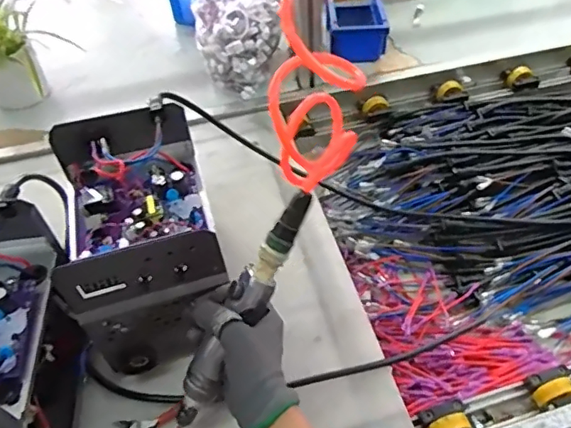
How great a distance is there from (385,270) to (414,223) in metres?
0.09

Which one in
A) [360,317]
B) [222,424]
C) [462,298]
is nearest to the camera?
[222,424]

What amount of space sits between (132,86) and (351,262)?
538mm

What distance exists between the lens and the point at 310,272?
0.70 meters

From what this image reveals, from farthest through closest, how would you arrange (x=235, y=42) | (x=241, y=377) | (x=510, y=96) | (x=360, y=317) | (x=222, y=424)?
(x=510, y=96), (x=235, y=42), (x=360, y=317), (x=222, y=424), (x=241, y=377)

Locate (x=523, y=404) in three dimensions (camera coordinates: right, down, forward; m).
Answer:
(0.286, 0.229, 0.614)

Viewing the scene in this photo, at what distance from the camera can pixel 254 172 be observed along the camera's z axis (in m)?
0.83

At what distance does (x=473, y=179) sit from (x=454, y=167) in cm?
3.7

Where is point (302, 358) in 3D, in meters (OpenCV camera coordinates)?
(0.021, 0.170, 0.623)

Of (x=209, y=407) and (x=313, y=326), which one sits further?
(x=313, y=326)

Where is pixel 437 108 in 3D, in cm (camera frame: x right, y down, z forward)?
(27.6, -19.1, 94.7)

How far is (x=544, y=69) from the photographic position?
1.01 meters

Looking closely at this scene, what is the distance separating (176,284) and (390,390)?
26.1 centimetres

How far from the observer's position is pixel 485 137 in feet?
2.90

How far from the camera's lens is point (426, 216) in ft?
2.64

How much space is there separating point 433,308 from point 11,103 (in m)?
0.79

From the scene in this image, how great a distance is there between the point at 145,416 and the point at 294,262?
0.26m

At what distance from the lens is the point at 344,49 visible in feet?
3.14

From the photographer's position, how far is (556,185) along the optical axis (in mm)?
806

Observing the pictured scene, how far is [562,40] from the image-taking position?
3.402 feet

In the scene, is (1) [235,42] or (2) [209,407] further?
(1) [235,42]

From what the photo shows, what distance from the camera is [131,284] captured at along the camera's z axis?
529 millimetres

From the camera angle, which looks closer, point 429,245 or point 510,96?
point 429,245
